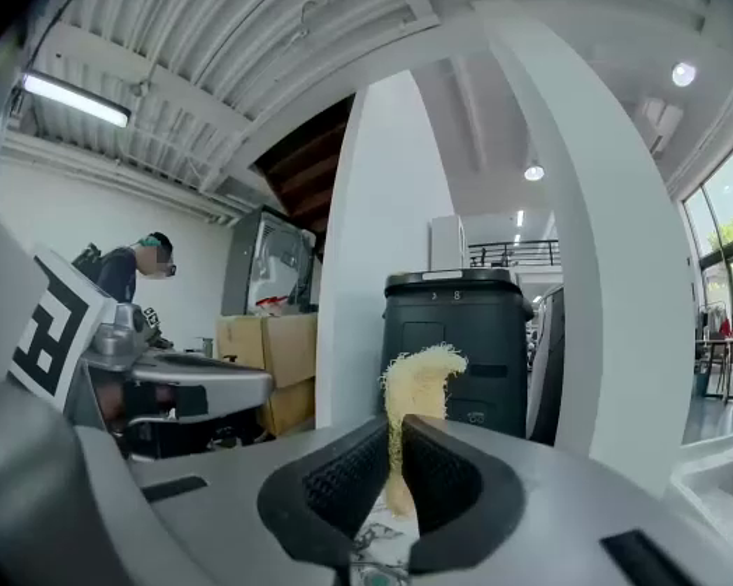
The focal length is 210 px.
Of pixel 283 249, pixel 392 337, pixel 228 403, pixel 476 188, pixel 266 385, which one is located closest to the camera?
pixel 228 403

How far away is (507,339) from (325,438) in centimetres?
71.1

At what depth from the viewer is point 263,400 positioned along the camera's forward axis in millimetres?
143

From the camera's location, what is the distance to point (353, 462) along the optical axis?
0.071 metres

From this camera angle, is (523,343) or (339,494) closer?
(339,494)

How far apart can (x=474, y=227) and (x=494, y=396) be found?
411.9 cm

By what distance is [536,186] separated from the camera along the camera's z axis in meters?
2.971

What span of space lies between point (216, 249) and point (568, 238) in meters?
3.934

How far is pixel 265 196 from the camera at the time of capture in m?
1.489

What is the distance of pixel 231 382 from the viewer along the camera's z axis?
0.402 ft

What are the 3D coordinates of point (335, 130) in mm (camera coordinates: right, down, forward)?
(-329, -1511, 1745)

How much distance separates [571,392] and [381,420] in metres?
0.544

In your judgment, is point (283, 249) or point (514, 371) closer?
point (514, 371)

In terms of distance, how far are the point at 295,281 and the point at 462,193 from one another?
3.641 metres

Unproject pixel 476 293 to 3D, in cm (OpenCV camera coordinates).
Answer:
(38.1, -0.4, 67.5)

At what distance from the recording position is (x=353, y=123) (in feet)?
3.030

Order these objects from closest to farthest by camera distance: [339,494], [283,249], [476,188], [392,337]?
1. [339,494]
2. [392,337]
3. [283,249]
4. [476,188]

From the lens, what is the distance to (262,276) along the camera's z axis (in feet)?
4.660

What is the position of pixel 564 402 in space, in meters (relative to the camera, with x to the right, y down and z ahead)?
(0.480, 0.264, 0.343)

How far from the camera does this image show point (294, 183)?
7.142 ft

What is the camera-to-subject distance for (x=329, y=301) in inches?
33.15

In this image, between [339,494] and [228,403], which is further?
[228,403]

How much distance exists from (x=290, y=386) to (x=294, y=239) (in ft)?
3.841
